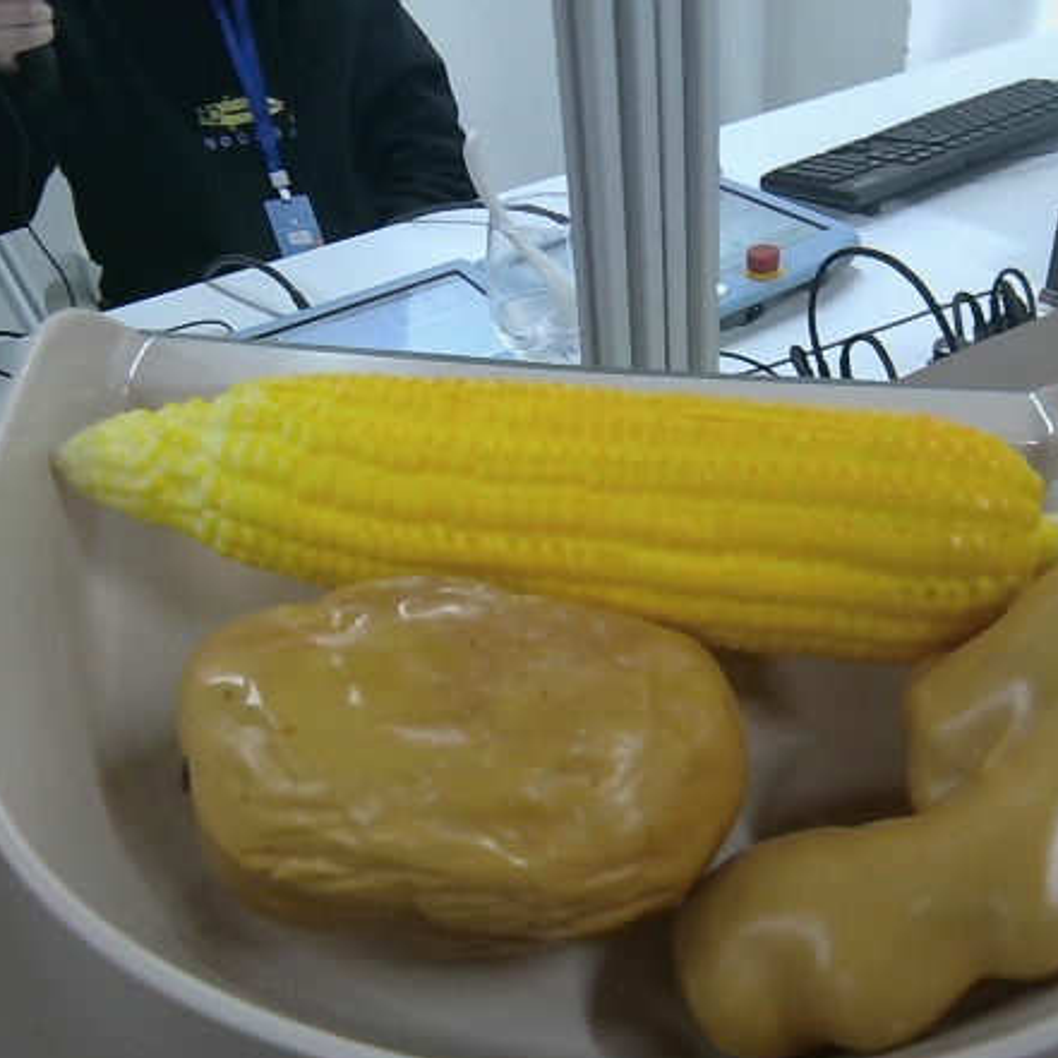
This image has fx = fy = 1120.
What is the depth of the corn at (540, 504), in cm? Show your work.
Actual size: about 17.0 cm
Edges: (56, 460), (1049, 552)
Apparent size = sqrt((1049 - 56)^2 + (552 - 460)^2) = 997 px
Depth = focal length * actual size / apparent size = 1120 * 17.0 / 997 = 19.1 cm
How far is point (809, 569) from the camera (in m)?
0.18
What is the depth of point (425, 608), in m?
0.17
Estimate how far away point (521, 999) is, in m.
0.17
